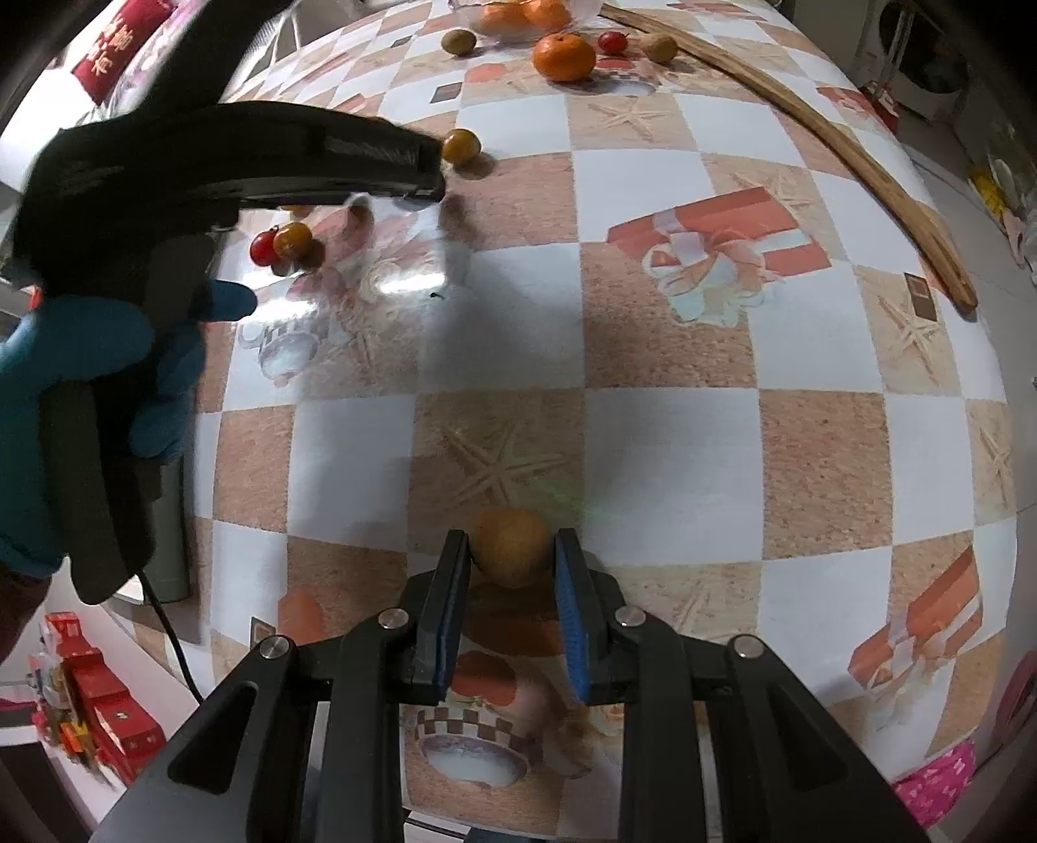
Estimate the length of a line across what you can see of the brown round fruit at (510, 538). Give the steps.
Physical span ≈ 2.4 cm
Edges: (510, 508), (510, 589)
Apparent span = 589 - 508 = 81 px
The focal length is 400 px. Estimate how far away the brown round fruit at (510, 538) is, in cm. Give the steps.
Depth = focal length * physical span / apparent span = 400 * 2.4 / 81 = 11.9 cm
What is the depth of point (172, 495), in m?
0.177
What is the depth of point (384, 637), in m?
0.070
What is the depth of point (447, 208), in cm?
16.9
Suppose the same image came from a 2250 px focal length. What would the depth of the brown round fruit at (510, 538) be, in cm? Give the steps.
Depth = focal length * physical span / apparent span = 2250 * 2.4 / 81 = 66.7 cm
